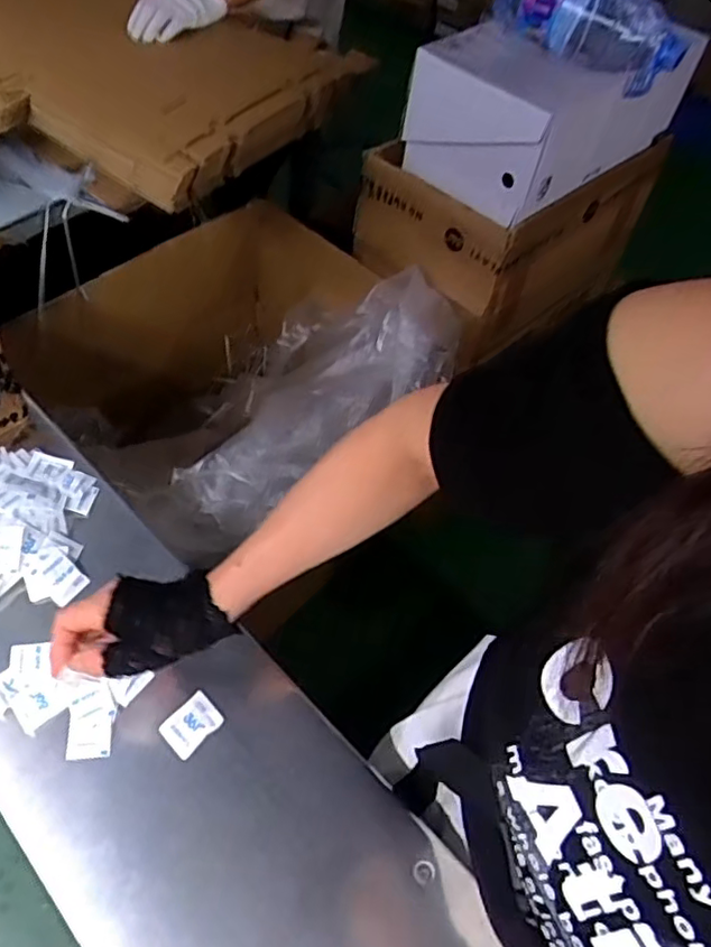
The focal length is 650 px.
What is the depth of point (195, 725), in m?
0.55
